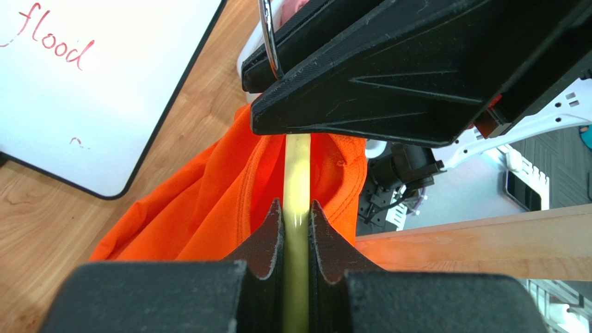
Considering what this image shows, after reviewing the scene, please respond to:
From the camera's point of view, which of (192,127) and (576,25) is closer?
(576,25)

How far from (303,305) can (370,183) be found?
0.483 meters

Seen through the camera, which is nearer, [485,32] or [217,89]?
[485,32]

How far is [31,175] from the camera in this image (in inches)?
14.30

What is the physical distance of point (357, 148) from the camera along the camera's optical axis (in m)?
0.149

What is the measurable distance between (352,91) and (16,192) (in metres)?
0.438

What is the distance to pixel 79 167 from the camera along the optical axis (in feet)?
1.161

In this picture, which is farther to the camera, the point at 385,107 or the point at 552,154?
the point at 552,154

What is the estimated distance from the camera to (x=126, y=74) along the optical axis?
1.106 ft

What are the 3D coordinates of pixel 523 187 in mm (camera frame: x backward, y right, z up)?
(-796, 599, -49)

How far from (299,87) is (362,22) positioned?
1.07 inches

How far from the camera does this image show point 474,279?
3.3cm

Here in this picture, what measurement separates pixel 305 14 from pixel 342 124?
4.2cm

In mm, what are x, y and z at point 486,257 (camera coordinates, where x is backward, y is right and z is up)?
(-132, 83, -39)

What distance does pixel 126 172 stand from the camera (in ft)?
1.195

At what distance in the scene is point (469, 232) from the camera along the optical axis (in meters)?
0.139

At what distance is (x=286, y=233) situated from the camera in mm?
118

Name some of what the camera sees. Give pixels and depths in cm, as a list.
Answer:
- whiteboard [104, 104]: 34.1 cm
